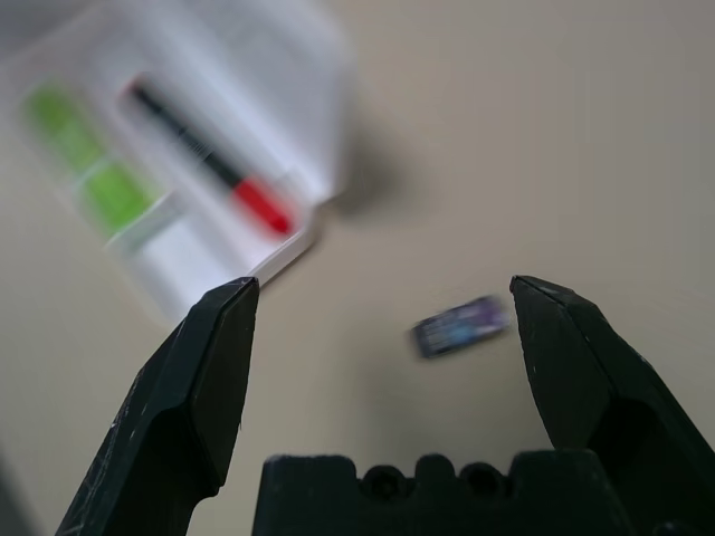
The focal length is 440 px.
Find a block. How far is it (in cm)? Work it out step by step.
Position in the image: (458, 326)
Edge pixels: (453, 308), (468, 347)
Size in pixels = √((468 − 453)² + (347 − 308)²) = 42 px
Real size ≈ 1.8 cm
Depth = focal length × real size ÷ size in pixels = 440 × 1.8 ÷ 42 = 18.9 cm
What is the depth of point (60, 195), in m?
0.242
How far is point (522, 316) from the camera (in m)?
0.111
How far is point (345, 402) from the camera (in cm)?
19.7
